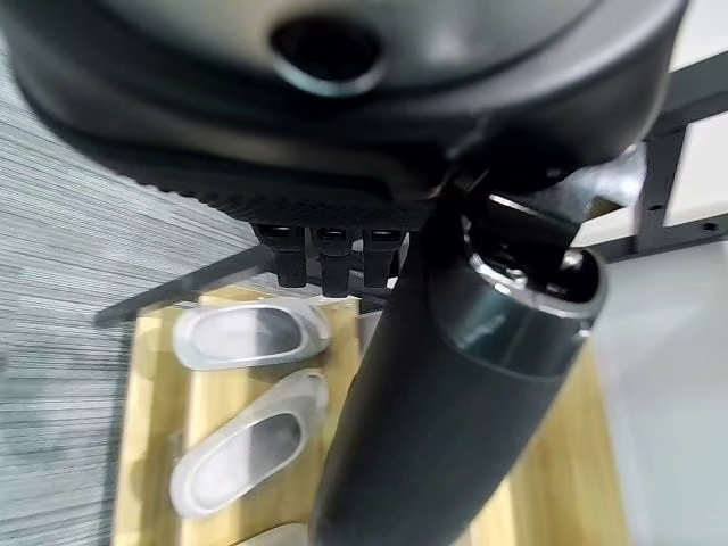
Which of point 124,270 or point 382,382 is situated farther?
point 124,270

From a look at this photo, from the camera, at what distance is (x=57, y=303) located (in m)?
0.538

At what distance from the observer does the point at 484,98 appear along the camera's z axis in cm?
4.6

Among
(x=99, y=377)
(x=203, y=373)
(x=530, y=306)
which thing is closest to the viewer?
(x=530, y=306)

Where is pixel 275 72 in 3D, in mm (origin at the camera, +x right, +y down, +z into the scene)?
(-13, -27, 44)

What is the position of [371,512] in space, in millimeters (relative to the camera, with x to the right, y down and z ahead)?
(-2, 54, 82)

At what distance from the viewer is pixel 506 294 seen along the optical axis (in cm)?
5.5

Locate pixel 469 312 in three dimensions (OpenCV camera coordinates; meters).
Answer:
(0.015, 0.004, 0.058)

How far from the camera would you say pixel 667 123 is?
19.2cm

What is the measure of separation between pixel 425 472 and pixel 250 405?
0.406 meters

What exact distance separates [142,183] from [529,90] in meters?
0.064

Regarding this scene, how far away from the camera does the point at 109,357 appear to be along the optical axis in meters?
0.581

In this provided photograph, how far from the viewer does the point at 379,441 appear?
73 millimetres

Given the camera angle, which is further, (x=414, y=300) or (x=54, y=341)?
(x=54, y=341)

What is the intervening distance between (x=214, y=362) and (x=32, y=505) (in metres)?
0.399

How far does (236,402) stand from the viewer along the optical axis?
41.3 cm

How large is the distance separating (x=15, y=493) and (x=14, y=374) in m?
0.164

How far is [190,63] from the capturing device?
41mm

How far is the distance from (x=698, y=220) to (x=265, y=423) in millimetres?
514

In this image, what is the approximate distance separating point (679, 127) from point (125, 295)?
0.748 metres

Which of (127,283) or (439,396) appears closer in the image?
(439,396)

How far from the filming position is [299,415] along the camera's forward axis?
16.39 inches

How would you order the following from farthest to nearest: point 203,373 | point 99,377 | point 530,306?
point 99,377
point 203,373
point 530,306
